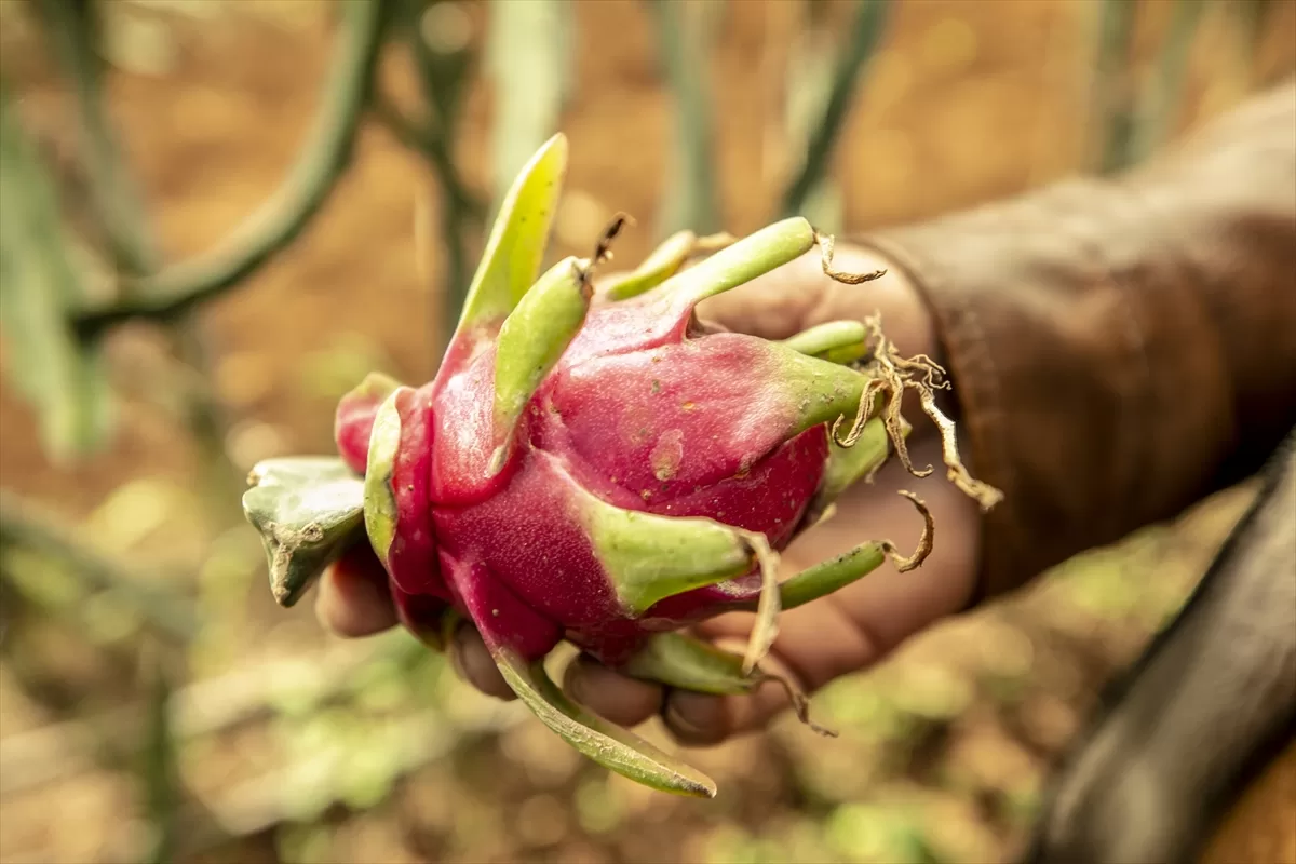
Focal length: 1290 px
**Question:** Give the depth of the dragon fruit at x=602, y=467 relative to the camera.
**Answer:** About 26.7 cm.

